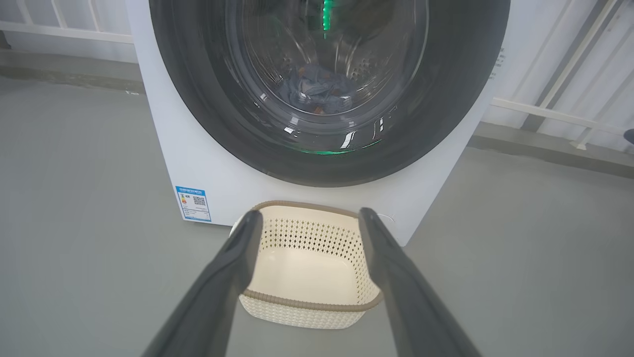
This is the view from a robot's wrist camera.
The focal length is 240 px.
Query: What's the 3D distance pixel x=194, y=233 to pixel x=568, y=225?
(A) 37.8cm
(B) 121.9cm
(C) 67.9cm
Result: (B)
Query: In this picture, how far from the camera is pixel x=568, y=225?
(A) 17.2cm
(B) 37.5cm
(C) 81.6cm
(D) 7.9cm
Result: (C)
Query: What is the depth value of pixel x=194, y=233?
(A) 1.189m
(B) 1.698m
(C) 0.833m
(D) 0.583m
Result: (D)
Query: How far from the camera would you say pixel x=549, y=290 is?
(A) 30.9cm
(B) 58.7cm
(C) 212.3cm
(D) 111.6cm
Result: (B)
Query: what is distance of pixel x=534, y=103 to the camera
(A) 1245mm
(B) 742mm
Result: (A)
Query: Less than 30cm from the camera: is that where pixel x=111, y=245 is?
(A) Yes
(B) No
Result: (B)
